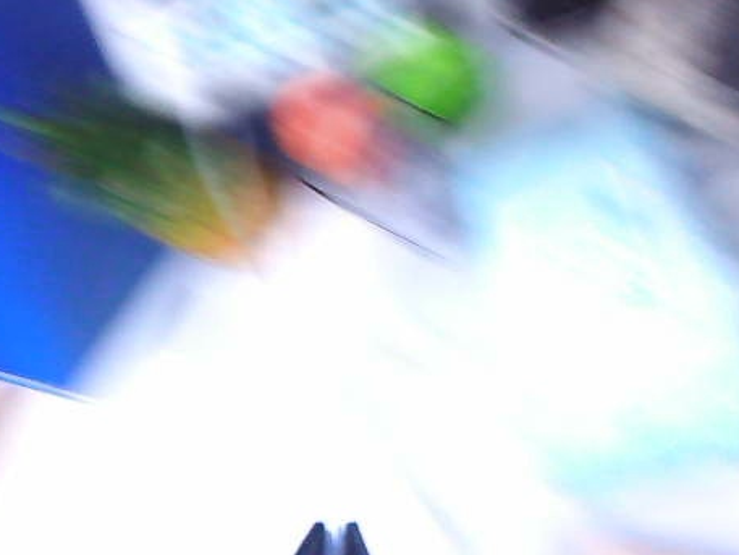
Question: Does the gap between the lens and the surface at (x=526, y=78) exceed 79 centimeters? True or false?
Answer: False.

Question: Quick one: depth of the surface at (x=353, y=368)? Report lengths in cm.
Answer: Approximately 51.4 centimeters.

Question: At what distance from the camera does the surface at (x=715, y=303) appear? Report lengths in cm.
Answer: Approximately 35.8 centimeters.

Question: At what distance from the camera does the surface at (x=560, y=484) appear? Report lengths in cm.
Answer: Approximately 40.6 centimeters.

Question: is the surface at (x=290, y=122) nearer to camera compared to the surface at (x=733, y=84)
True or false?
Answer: False.

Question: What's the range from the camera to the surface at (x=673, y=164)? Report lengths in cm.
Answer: Approximately 43.6 centimeters.

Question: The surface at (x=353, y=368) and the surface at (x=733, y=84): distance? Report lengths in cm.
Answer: Approximately 29.6 centimeters.

